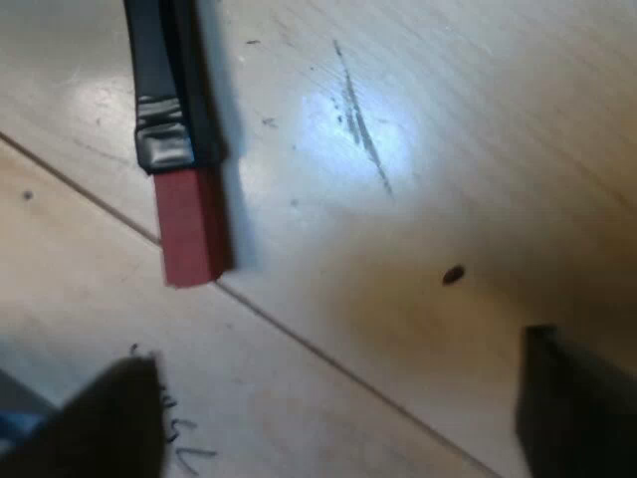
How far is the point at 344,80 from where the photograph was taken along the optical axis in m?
0.246

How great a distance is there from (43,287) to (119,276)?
3.9cm

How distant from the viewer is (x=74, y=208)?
10.89 inches

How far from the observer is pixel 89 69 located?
0.263 meters

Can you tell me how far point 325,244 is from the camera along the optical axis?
0.857ft

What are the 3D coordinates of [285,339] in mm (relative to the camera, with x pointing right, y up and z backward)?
(-19, -40, -273)

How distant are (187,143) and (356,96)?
0.230 ft

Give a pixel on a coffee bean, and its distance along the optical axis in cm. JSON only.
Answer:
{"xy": [453, 274], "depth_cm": 25.5}

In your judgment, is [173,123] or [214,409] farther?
[214,409]

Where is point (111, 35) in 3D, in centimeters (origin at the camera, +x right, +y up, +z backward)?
(-9.1, 9.1, -25.9)

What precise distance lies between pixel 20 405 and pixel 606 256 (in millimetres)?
275

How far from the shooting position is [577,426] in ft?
0.302

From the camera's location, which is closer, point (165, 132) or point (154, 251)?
point (165, 132)

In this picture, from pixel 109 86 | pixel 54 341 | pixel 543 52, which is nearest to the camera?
pixel 543 52

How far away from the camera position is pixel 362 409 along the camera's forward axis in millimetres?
273

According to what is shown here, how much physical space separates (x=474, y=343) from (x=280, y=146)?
11.7 cm

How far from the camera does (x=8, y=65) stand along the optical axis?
0.882 ft

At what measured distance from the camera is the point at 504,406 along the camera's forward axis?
263mm
